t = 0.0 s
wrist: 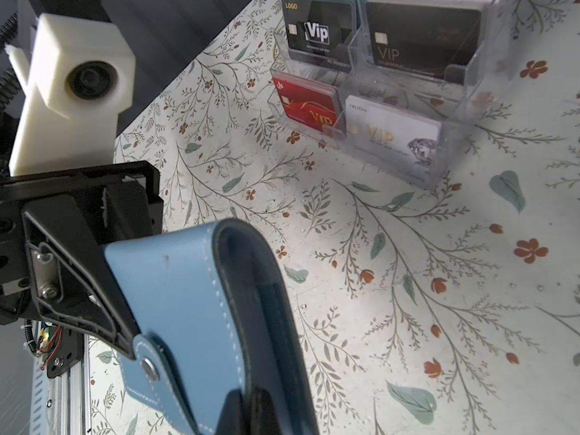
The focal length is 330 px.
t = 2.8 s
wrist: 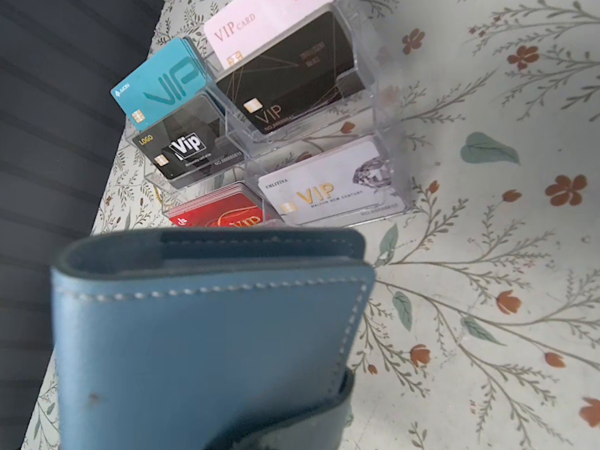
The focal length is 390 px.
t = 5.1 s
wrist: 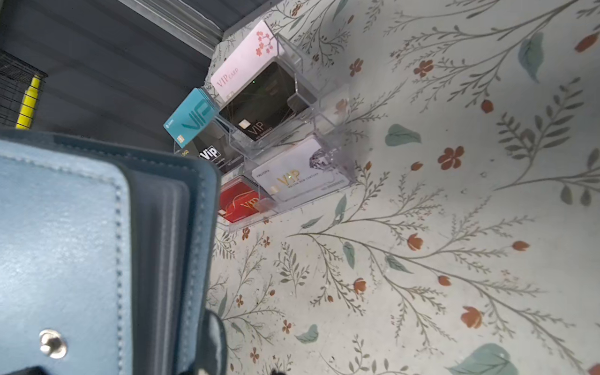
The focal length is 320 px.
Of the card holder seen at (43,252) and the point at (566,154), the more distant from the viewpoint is the point at (566,154).
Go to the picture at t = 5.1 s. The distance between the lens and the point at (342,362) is 256mm.
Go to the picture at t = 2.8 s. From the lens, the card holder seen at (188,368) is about 76mm away.
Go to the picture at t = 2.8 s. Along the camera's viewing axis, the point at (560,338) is 207mm out.
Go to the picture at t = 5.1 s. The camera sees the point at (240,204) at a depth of 373mm.
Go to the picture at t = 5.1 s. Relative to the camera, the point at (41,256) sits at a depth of 69mm.
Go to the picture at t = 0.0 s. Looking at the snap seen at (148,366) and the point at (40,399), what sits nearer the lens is the snap seen at (148,366).
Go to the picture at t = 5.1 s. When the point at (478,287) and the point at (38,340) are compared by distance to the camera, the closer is the point at (38,340).
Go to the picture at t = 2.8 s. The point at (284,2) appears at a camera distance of 235mm.
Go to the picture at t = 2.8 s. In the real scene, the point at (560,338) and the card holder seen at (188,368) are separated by 198mm, point to point.
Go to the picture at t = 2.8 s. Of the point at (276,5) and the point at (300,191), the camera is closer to the point at (276,5).
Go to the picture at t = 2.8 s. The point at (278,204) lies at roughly 287mm from the camera.
